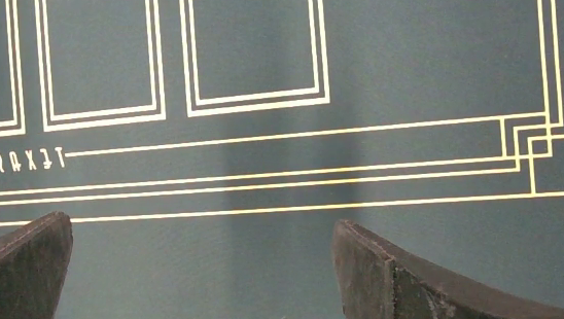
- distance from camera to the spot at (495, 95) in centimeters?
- I'd say 24 centimeters.
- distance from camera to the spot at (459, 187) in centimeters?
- I'd say 24 centimeters.
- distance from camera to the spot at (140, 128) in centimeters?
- I'd say 25 centimeters.
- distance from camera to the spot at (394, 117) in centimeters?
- I'd say 24 centimeters.
